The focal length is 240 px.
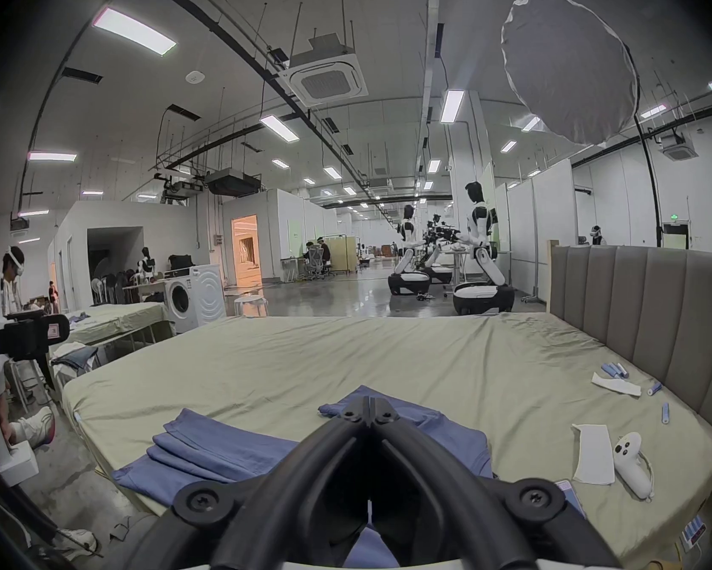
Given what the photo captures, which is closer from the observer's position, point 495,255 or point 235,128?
point 495,255

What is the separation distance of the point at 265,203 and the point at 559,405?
8.54 metres

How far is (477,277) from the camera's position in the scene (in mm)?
5105

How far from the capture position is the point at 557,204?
2126 millimetres

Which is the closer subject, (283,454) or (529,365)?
(283,454)

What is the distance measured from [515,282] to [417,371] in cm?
406.4

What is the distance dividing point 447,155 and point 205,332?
7837 mm

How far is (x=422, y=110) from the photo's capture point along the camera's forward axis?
191.94 inches

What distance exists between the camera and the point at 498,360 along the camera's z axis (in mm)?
615

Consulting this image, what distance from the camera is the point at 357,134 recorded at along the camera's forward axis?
23.610 feet

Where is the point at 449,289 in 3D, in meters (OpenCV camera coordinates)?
(1.787, 0.081, 4.403)

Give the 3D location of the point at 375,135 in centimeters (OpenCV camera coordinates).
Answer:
(61.2, -509.2, 727.1)

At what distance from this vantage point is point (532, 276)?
301.4 centimetres

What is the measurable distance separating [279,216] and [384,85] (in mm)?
5124

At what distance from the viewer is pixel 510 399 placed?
424 millimetres

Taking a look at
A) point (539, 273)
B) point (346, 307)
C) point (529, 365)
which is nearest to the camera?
point (529, 365)

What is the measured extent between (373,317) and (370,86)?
22.137ft

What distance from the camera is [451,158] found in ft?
18.80

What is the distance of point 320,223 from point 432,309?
630.1 centimetres

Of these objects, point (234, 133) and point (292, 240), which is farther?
point (292, 240)

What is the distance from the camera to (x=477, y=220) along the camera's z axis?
2340 mm

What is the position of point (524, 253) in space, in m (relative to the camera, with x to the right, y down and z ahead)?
(2.690, -0.539, 3.244)

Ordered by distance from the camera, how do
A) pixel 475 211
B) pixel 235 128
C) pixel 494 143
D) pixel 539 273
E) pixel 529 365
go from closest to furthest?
pixel 529 365
pixel 475 211
pixel 539 273
pixel 235 128
pixel 494 143
